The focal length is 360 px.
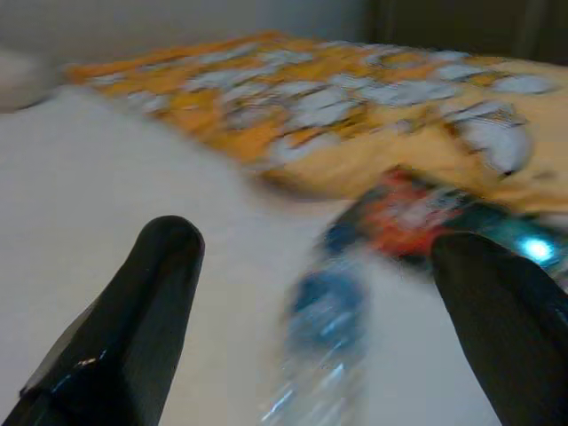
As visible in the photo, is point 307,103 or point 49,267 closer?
point 49,267

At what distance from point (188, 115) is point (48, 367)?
688 mm

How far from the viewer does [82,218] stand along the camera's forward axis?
0.454m

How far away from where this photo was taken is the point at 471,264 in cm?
8.5

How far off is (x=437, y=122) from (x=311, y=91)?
13.69 inches

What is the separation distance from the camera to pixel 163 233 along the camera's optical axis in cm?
8.8

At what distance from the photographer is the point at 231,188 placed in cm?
48.2

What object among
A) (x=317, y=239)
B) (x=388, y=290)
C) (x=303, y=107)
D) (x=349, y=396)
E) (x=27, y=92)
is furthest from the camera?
(x=27, y=92)

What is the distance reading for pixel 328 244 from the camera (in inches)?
14.07

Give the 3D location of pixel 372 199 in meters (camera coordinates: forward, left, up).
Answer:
(0.407, -0.094, 0.016)

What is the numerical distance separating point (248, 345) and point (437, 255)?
21.8 centimetres

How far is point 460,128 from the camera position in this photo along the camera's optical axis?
45.4cm

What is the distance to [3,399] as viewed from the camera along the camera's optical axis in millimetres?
265

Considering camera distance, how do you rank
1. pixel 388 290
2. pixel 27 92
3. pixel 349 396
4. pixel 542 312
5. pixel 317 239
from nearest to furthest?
pixel 542 312, pixel 349 396, pixel 388 290, pixel 317 239, pixel 27 92

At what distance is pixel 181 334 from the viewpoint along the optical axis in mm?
88

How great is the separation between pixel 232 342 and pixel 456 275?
0.233 metres

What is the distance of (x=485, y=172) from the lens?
40.4 cm

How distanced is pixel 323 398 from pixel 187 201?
0.992ft

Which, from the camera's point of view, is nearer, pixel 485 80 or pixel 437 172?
pixel 437 172

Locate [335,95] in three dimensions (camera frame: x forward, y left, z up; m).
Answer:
(0.738, -0.095, 0.242)

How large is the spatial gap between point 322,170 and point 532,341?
377 millimetres

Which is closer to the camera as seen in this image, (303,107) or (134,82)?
(303,107)

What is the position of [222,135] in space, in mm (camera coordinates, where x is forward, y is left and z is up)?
(597, 110, 130)
